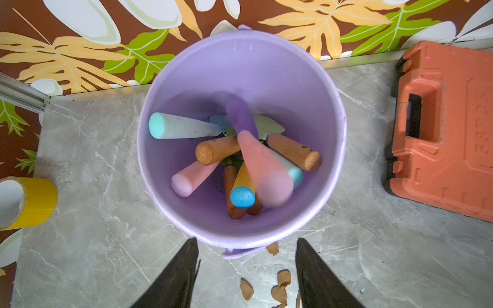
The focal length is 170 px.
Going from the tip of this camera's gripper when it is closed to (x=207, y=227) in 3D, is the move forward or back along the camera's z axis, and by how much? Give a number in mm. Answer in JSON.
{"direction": "forward", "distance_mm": 63}

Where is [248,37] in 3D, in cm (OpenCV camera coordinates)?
(0.4, -11.8, 19.0)

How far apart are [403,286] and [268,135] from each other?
323 mm

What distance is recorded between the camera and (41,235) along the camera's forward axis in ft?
1.118

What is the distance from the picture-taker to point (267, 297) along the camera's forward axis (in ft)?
0.957

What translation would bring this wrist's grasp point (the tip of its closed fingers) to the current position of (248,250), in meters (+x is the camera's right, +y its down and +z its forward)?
(0.003, 0.033, 0.061)

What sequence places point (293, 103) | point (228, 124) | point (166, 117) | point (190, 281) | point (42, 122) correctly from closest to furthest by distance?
point (190, 281) < point (166, 117) < point (293, 103) < point (228, 124) < point (42, 122)

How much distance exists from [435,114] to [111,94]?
0.638m

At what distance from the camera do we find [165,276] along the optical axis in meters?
0.068

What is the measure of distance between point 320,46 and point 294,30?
7.8 cm

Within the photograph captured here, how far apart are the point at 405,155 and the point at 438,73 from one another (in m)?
0.147

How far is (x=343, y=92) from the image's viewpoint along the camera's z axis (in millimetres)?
360

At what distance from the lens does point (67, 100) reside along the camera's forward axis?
1.342 feet

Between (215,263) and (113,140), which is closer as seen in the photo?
(215,263)

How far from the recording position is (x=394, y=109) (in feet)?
1.128

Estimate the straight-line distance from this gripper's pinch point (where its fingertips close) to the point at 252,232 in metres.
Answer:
0.061

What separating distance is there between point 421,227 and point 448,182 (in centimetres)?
8.7

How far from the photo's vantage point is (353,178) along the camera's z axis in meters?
0.321

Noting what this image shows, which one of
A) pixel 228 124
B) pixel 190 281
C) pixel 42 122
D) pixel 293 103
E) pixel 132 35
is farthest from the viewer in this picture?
pixel 42 122

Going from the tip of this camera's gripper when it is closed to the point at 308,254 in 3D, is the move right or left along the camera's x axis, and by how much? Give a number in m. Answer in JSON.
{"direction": "right", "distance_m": 0.029}

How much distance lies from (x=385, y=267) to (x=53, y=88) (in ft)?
2.513

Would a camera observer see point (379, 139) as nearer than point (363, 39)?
Yes

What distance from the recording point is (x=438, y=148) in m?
0.265

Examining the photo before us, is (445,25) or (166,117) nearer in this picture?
(166,117)

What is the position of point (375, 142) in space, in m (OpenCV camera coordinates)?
(0.250, -0.018, 0.333)

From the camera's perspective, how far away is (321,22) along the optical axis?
0.313m

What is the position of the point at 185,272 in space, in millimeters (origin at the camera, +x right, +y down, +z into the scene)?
(-27, 50, 77)
